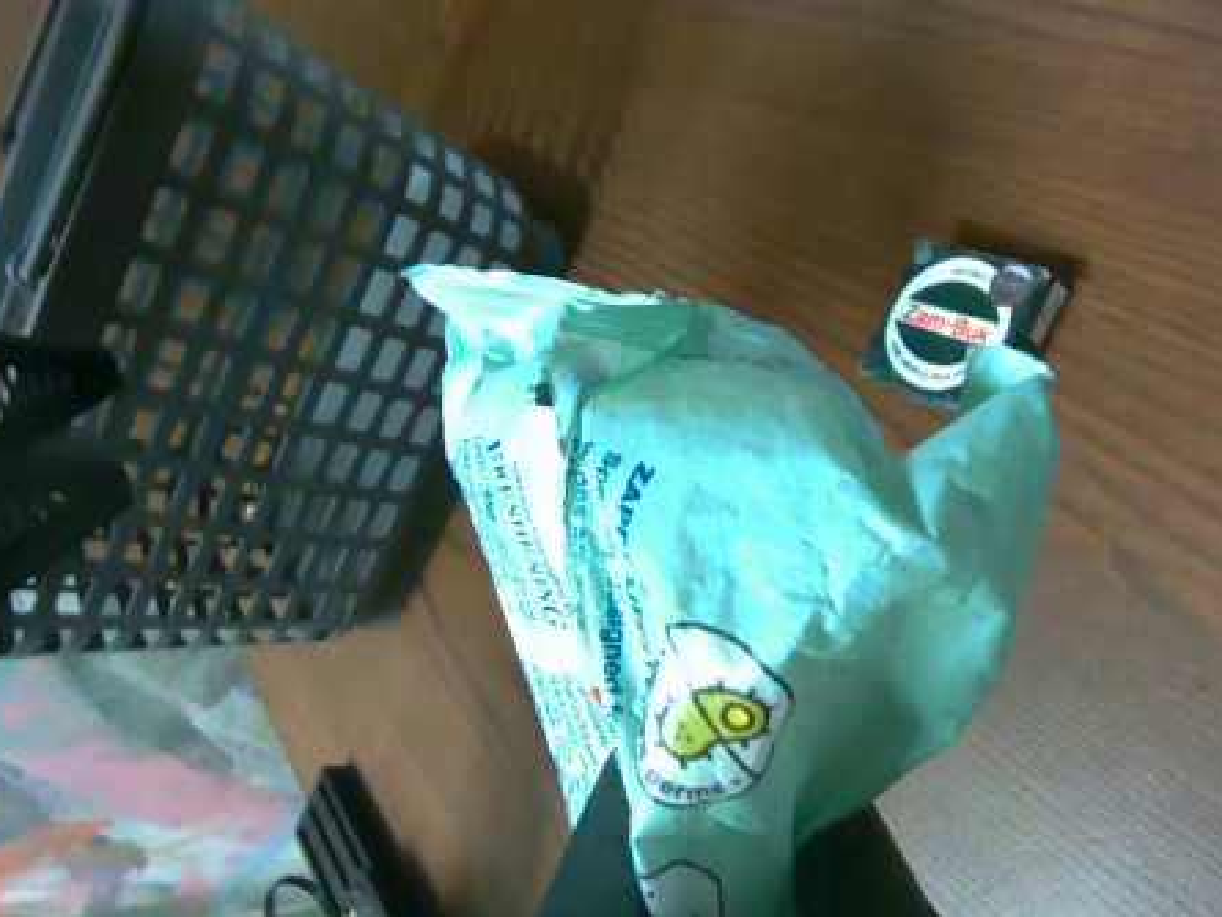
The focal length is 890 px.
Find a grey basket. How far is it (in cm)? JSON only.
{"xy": [223, 204], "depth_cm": 43.2}
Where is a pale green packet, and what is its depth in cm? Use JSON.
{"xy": [767, 575], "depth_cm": 6.8}
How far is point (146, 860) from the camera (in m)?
1.013
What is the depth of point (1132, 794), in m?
0.302
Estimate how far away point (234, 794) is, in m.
1.044
